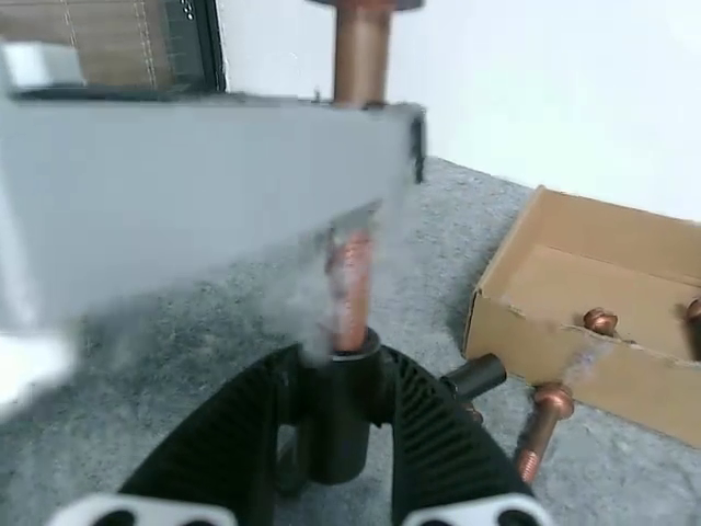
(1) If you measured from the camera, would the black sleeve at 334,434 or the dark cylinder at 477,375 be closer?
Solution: black sleeve
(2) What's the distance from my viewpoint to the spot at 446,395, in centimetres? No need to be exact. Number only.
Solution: 11
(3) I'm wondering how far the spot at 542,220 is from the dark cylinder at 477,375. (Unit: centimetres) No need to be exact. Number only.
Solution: 17
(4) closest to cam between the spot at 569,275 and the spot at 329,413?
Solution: spot at 329,413
